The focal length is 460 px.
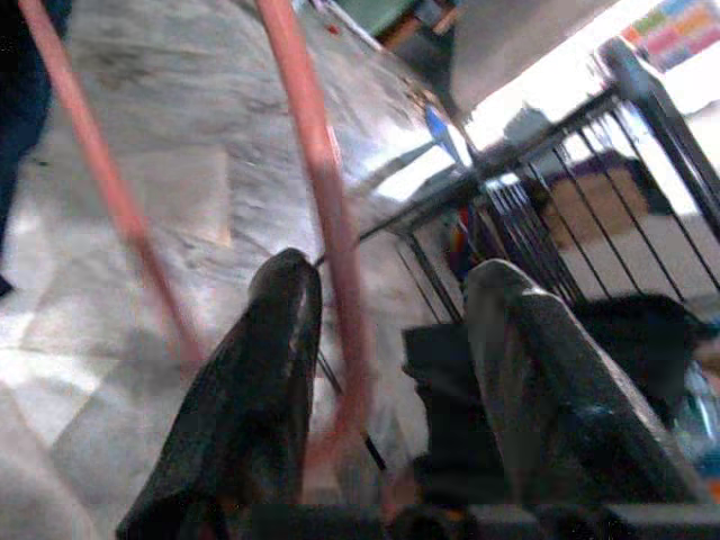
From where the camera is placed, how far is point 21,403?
0.66 meters

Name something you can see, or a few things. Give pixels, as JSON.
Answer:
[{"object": "pink bar", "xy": [305, 146]}]

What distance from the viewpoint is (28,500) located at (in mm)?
617

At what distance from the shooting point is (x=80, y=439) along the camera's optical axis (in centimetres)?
68.7

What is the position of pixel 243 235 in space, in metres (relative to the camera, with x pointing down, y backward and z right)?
(-0.076, -1.126, -0.287)

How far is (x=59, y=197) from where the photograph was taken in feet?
2.72

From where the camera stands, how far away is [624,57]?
3.116ft

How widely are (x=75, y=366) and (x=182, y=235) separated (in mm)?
352

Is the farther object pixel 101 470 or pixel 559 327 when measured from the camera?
pixel 101 470

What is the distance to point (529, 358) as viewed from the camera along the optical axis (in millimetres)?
68

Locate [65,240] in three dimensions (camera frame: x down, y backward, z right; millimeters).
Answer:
(-47, -806, -520)

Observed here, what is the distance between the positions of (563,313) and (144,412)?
0.84 m

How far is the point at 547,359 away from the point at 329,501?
3.342 ft

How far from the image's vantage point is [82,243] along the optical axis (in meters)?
0.82

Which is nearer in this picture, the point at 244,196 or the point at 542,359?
the point at 542,359

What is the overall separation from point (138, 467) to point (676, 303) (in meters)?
0.78

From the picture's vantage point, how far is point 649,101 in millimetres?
946

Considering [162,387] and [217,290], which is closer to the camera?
[162,387]
